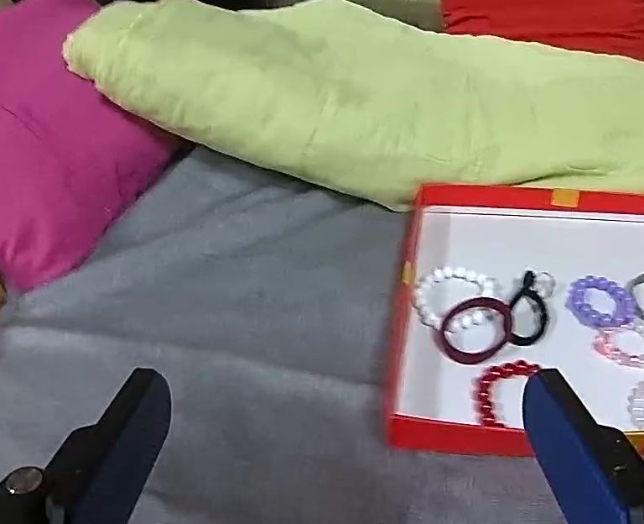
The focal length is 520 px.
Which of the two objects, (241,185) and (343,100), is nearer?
(343,100)

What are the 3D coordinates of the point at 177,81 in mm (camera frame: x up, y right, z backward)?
(170, -139, -453)

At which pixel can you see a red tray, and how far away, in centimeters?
(483, 437), 25.2 centimeters

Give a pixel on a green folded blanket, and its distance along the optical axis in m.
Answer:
[428, 107], 0.463 m

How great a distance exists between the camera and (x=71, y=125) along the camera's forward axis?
47.2 centimetres

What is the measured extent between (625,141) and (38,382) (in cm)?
56.2

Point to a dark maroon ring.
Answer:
(478,331)

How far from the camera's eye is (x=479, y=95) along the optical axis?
18.84 inches

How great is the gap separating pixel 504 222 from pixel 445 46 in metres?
0.344

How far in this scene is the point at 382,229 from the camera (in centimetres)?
45.9

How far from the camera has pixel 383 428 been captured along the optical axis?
291mm

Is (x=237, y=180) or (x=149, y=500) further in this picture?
(x=237, y=180)

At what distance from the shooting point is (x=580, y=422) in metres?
0.088

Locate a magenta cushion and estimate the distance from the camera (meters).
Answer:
(17,132), 0.445 meters

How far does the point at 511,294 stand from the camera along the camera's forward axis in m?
0.364

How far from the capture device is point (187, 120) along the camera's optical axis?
1.542ft

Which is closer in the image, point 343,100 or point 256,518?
point 256,518

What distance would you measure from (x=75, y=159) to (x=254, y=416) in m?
0.328

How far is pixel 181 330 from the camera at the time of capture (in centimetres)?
36.9

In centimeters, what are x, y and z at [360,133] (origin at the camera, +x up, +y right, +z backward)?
(11.5, 3.5, -44.8)

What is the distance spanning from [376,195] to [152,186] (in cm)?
24.5
